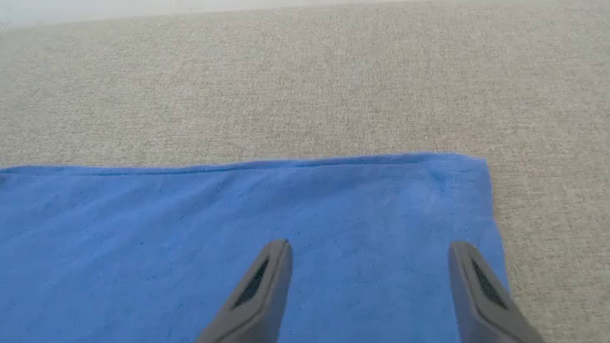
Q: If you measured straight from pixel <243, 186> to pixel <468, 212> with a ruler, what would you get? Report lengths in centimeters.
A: 9.5
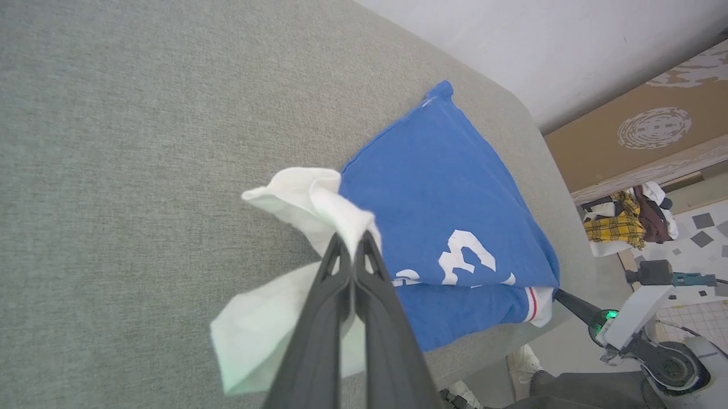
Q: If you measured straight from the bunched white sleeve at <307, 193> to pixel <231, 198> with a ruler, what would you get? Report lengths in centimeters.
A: 9.1
